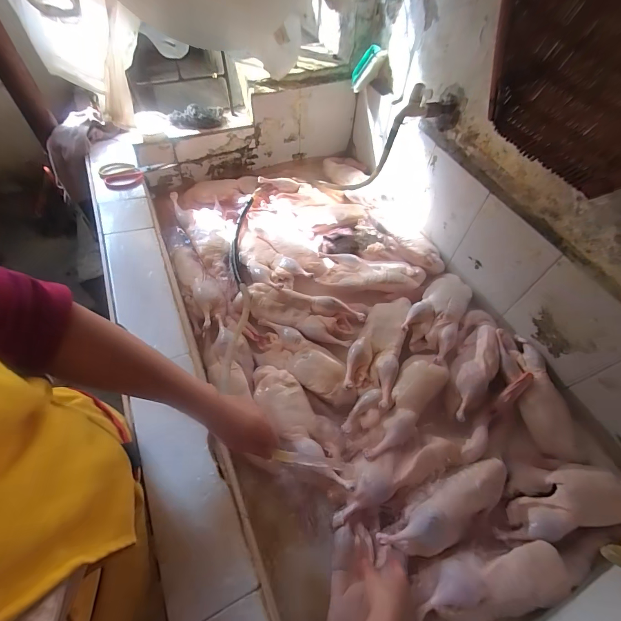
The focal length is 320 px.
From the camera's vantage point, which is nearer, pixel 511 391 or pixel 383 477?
pixel 383 477

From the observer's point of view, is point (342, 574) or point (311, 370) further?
point (311, 370)

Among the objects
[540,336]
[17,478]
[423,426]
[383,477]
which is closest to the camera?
[17,478]

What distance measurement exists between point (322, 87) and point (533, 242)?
0.719 meters

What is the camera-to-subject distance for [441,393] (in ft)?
2.217

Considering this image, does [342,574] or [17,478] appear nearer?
[17,478]

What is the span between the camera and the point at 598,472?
1.933 ft

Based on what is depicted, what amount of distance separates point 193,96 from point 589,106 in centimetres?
122.2

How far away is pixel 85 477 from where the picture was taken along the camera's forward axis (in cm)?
22.4

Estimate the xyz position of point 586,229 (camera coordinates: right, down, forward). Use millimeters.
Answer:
(489, -144, 572)

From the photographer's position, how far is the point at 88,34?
1.889 ft

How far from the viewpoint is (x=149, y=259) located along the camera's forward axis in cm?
63.3

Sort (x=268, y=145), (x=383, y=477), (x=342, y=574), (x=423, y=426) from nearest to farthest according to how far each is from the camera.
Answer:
(x=342, y=574) → (x=383, y=477) → (x=423, y=426) → (x=268, y=145)

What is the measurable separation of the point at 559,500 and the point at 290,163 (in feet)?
3.618

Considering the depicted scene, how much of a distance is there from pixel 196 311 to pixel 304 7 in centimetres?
64.3

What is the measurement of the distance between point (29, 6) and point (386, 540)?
1052 millimetres

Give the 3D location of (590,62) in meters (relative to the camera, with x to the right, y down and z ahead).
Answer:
(0.404, -0.358, 0.466)

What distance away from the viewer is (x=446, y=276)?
87.7 cm

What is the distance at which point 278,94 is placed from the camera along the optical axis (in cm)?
91.2

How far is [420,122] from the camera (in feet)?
2.777

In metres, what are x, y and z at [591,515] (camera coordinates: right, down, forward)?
(0.489, 0.357, 0.563)

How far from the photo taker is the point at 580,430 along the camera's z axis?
0.674 meters

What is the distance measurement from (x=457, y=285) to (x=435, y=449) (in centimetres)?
44.0
